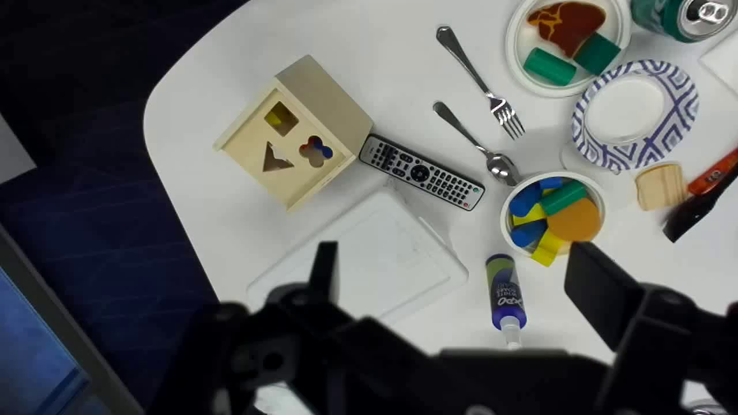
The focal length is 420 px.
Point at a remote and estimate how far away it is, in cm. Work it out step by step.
Location: (424, 173)
Edges: (415, 186), (428, 158)
Apparent size = sqrt((428 - 415)^2 + (186 - 158)^2) = 31 px
Real size: about 5.1 cm
Depth = focal length * real size / apparent size = 420 * 5.1 / 31 = 69.1 cm
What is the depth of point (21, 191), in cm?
183.0
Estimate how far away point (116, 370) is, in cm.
243.7
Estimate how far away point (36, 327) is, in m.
2.190
